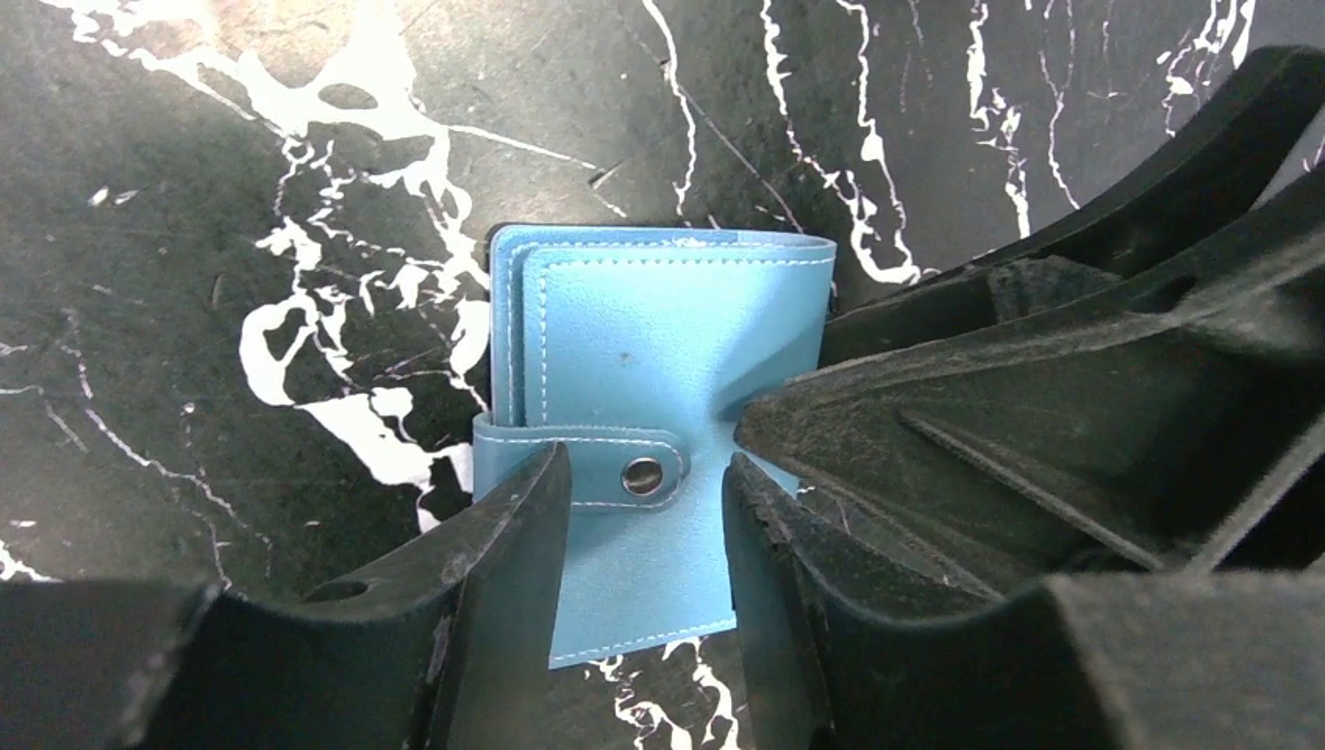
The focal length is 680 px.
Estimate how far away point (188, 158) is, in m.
0.113
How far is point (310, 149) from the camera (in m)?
0.121
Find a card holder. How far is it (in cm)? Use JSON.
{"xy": [660, 321], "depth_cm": 14.5}
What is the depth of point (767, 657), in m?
0.094
